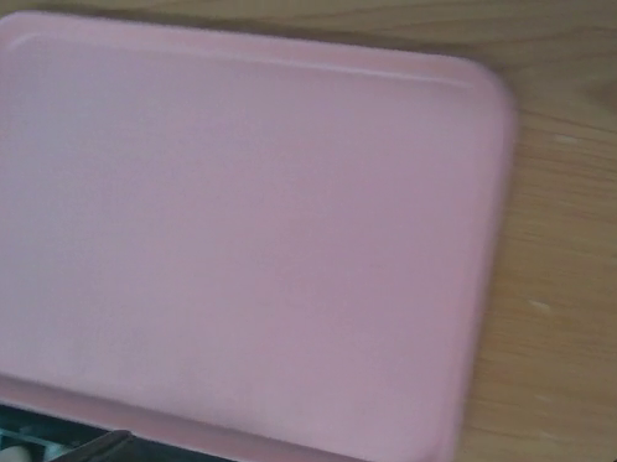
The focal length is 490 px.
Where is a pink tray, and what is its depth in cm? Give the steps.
Location: (238, 228)
Edges: (204, 451), (252, 36)
Size in pixels = √((252 − 204)² + (451 − 36)²) = 418 px
Real size ≈ 22.4 cm
Depth = focal length × real size / size in pixels = 490 × 22.4 / 418 = 26.3 cm
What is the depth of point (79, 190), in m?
0.278
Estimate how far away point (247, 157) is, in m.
0.264
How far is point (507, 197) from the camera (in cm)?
24.5
